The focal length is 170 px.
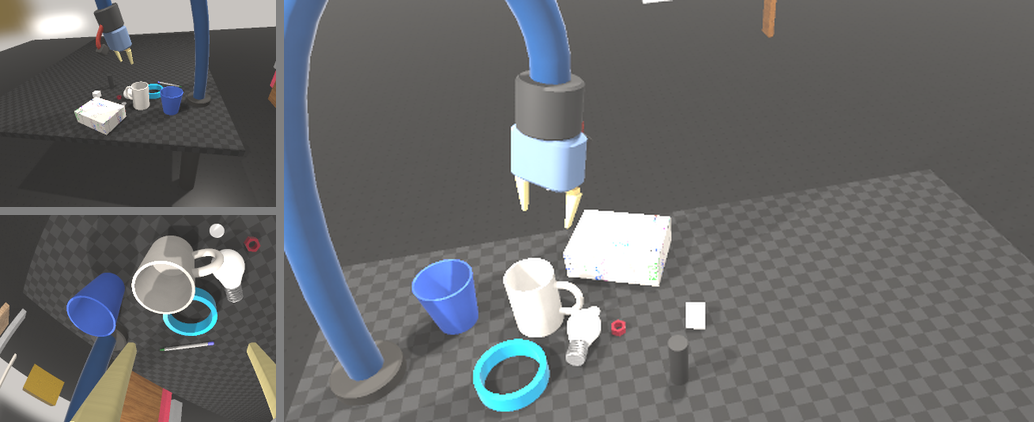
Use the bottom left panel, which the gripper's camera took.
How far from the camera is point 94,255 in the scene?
0.27 m

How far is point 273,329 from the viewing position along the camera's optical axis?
0.27 metres

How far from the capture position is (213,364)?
1.290ft

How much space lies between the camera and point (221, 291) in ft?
0.82

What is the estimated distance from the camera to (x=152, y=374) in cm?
49.0

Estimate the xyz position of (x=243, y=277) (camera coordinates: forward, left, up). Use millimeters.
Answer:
(223, -158, 66)

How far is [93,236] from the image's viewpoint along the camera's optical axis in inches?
9.54

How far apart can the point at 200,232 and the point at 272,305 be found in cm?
18.4

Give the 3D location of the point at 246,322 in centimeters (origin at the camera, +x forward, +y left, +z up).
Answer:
(27.8, -20.4, -0.6)

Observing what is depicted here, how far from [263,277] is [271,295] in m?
0.04

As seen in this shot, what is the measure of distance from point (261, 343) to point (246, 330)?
2.54 inches

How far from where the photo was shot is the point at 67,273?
0.30m

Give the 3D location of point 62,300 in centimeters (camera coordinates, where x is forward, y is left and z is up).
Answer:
(35.8, 16.9, 4.0)

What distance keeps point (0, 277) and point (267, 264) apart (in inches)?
75.33

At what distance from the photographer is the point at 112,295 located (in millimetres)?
243

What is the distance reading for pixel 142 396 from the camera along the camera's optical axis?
1.37 metres
